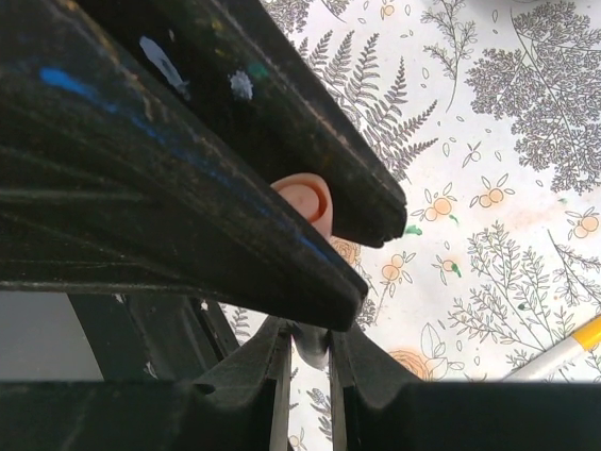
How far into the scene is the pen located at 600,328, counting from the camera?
0.264 meters.

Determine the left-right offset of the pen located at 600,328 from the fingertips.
0.182 meters to the right.

